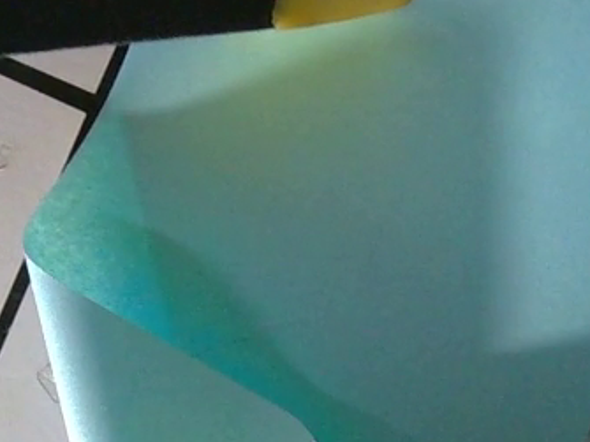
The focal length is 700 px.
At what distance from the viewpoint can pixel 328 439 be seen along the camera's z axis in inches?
3.86

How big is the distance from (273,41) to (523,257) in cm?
5.2

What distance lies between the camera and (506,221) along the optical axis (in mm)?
96

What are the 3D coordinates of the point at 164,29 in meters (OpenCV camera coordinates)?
(-0.014, -0.020, 0.076)

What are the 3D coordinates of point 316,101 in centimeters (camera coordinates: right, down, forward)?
(0.3, -1.8, 10.9)

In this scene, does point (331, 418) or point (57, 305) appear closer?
point (331, 418)

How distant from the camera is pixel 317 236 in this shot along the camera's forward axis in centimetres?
10.5

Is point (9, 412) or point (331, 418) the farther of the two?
point (9, 412)

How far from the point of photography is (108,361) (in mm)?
112

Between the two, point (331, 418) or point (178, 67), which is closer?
point (331, 418)

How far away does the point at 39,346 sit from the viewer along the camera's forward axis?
0.131 meters

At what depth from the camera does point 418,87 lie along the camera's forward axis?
0.104 metres

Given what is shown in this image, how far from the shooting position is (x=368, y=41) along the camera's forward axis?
0.109 meters

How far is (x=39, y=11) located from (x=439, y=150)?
5.6cm

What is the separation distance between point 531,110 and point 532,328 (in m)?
0.030

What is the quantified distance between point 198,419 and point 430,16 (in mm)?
70

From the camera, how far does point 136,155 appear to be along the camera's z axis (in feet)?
0.395

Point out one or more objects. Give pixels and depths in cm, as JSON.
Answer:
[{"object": "sheet", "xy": [448, 221], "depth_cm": 9.9}]
